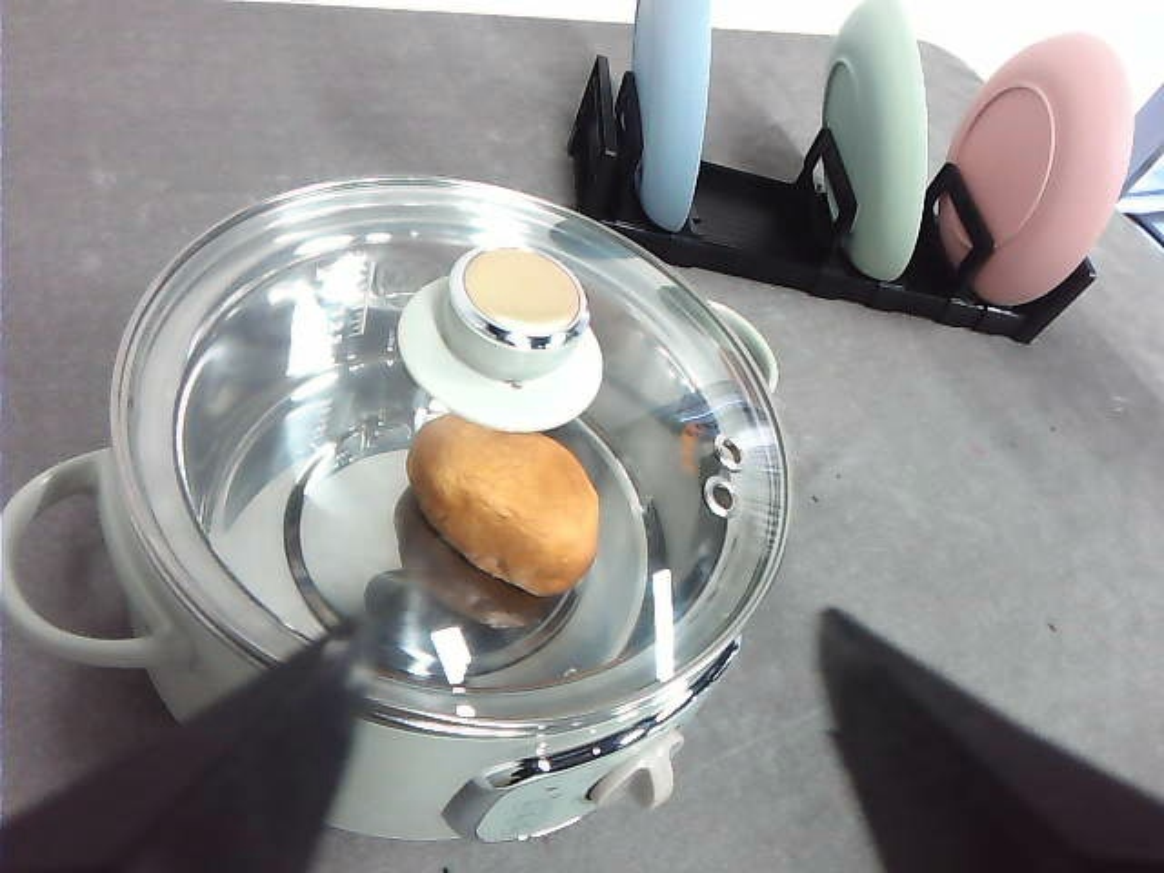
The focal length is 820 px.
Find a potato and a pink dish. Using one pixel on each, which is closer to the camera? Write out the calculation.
Potato: at (506, 504), depth ≈ 33.5 cm
Pink dish: at (1037, 168), depth ≈ 59.1 cm
Compare the depths: 33.5 < 59.1
Closer to the camera: potato
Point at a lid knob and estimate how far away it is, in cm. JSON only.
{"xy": [519, 310], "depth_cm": 25.9}
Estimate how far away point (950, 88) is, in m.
1.00
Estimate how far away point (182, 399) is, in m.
0.29
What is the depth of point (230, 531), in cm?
33.6
